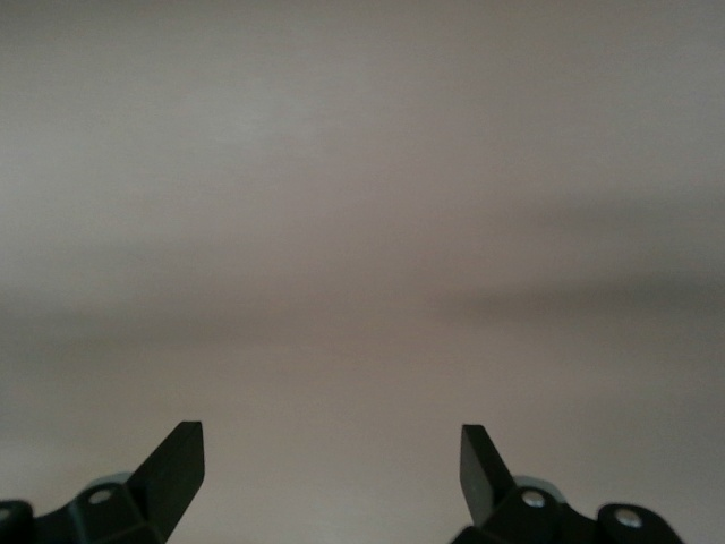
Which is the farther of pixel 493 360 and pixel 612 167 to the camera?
pixel 493 360

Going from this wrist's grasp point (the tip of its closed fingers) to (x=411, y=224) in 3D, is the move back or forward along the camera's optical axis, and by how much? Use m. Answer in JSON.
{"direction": "forward", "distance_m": 0.300}

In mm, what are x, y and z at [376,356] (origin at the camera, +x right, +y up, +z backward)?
(13, -97, -514)

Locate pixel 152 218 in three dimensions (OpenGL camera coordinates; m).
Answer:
(-0.254, 0.066, -0.520)

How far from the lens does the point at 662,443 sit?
0.48 m

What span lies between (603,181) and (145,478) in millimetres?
439

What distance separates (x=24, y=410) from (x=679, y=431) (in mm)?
870

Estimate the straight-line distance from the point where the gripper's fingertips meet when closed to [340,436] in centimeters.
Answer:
41.8

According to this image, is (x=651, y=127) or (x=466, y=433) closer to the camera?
(x=466, y=433)

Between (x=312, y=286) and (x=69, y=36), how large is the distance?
38.2cm

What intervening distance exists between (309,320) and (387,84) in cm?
27.1

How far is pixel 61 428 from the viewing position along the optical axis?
2.124 ft

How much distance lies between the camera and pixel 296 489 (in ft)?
1.94

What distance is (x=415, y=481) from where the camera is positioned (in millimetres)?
551

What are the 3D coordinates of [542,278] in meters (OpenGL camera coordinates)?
(0.183, -0.005, -0.453)

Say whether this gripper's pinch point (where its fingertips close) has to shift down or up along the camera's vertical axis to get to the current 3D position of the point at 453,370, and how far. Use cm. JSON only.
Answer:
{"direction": "down", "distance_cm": 5.0}

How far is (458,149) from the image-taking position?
43.4 centimetres

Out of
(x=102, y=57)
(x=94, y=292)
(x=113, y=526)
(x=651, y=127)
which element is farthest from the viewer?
(x=94, y=292)

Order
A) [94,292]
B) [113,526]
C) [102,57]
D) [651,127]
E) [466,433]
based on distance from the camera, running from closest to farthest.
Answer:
1. [113,526]
2. [466,433]
3. [651,127]
4. [102,57]
5. [94,292]

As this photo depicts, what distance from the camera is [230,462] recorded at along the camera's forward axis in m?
0.60

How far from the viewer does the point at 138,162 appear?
19.83 inches

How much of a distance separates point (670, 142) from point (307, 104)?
13.63 inches

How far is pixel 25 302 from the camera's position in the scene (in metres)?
0.59

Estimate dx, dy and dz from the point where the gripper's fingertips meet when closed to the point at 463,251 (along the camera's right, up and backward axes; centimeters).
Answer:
(11.4, 8.4, -29.7)

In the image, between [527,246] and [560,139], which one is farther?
[527,246]

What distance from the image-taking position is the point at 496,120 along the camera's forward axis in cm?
42.0

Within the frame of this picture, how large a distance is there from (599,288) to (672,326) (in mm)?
82
